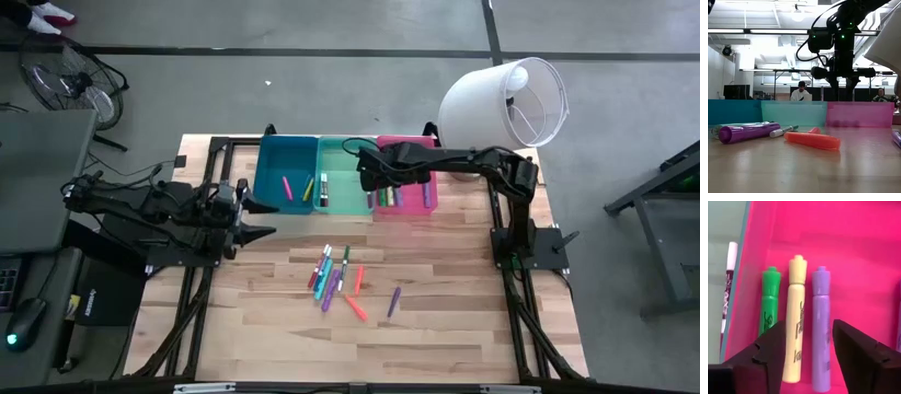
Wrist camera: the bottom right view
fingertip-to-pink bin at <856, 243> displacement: right: 0.06 m, up: 0.04 m and forward: 0.10 m
